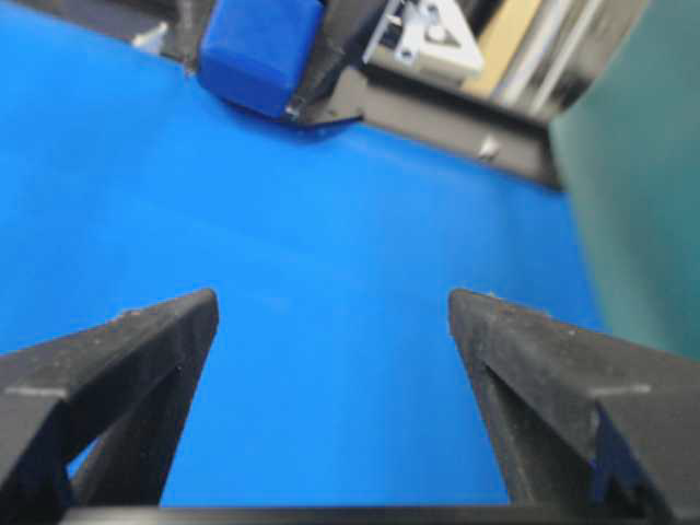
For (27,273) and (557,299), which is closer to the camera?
(27,273)

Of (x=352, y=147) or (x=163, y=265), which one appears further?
(x=352, y=147)

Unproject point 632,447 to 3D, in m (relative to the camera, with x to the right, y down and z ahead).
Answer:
(0.032, 0.019, 0.079)

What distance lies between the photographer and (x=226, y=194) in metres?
0.613

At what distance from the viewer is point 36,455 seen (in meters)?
0.079

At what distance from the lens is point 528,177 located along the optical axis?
32.30 inches

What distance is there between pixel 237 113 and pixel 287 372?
0.314 meters

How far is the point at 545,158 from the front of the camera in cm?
87.3

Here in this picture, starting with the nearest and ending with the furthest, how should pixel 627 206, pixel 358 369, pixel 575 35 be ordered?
pixel 358 369, pixel 627 206, pixel 575 35

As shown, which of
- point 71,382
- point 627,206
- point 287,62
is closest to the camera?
point 71,382

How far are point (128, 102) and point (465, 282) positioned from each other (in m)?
0.349

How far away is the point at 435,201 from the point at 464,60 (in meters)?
0.465

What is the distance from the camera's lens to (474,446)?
52.3 cm

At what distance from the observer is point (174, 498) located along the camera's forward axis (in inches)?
15.80

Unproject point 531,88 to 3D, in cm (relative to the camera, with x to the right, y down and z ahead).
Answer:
(59.7, -59.4, 229.4)

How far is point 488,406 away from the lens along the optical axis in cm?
13.4

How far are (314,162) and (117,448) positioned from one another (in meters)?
0.585

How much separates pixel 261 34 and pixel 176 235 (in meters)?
0.307

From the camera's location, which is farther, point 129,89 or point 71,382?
point 129,89

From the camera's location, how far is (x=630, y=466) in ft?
0.261

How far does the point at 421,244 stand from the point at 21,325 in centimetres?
35.5

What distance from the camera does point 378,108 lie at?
797 mm

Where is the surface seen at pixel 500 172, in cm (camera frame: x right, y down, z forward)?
(17.6, -11.4, 81.1)
